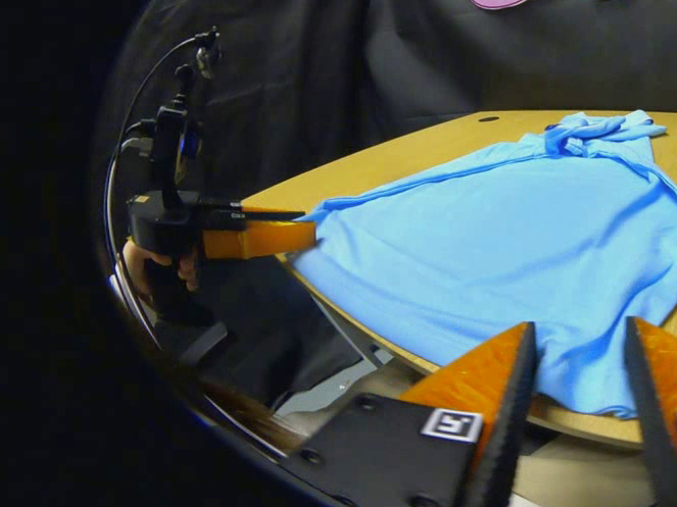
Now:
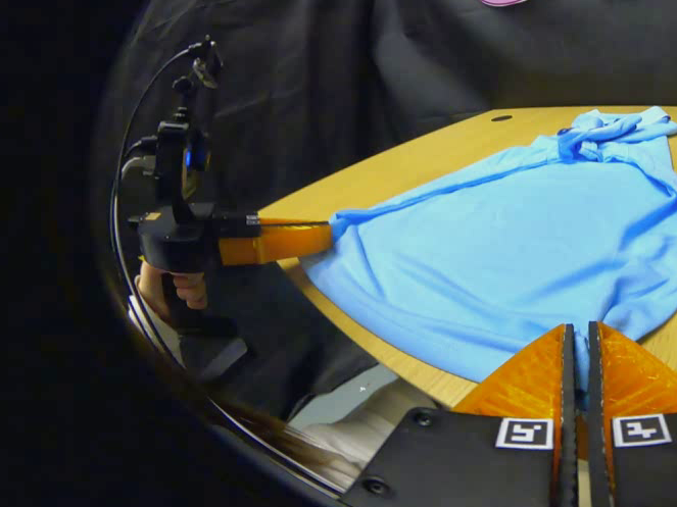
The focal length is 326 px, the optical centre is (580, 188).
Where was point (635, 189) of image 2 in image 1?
[620, 182]
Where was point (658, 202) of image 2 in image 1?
[643, 195]
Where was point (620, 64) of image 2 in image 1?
[606, 70]
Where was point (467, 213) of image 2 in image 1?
[454, 199]
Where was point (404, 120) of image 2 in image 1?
[392, 119]
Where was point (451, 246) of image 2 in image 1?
[438, 227]
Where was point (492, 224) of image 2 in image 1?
[479, 209]
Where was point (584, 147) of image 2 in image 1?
[570, 143]
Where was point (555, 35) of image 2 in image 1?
[545, 39]
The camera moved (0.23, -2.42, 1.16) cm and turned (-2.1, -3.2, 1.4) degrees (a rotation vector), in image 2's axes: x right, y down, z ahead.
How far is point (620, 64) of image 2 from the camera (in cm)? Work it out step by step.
Match in image 1: (606, 70)
Lens distortion: too large to triangulate
Depth by eye: about 74.4 cm
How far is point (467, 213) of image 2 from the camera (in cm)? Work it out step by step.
Match in image 1: (454, 199)
Lens distortion: too large to triangulate
Depth by eye: about 31.2 cm
